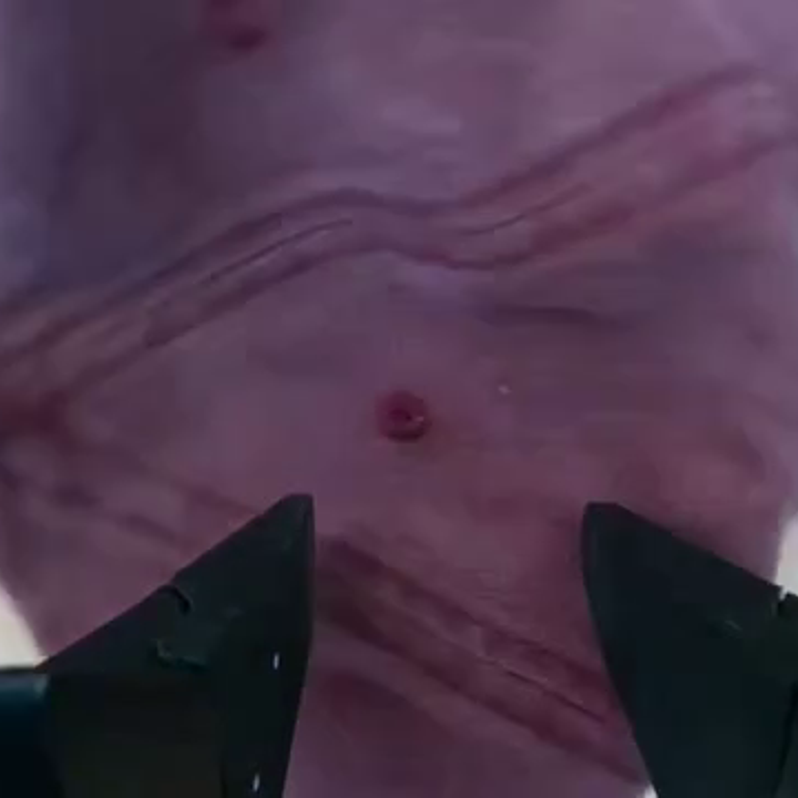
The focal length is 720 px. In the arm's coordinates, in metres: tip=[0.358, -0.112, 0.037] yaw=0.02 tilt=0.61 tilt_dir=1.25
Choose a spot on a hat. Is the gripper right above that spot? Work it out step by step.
Hat: pixel (459, 264)
Going straight down, the gripper lands at: (433, 535)
Error right in the picture ≈ 0.007 m
Error up in the picture ≈ 0.051 m
Picture right, in the arm's axes = (cos(yaw), sin(yaw)) = (cos(0.02), sin(0.02)) = (1.000, 0.020)
Picture up, in the arm's axes = (-sin(yaw), cos(yaw)) = (-0.020, 1.000)
Move = error right · picture right + error up · picture up = 0.007 · (1.000, 0.020) + 0.051 · (-0.020, 1.000) = (0.006, 0.051) m
New position = tip + move = (0.358, -0.112) + (0.006, 0.051) = (0.364, -0.061) m
Length of the move = √(0.006² + 0.051²) = 0.051 m
Lined up (within 0.02 m)? 0.051 ≥ 0.02, so no
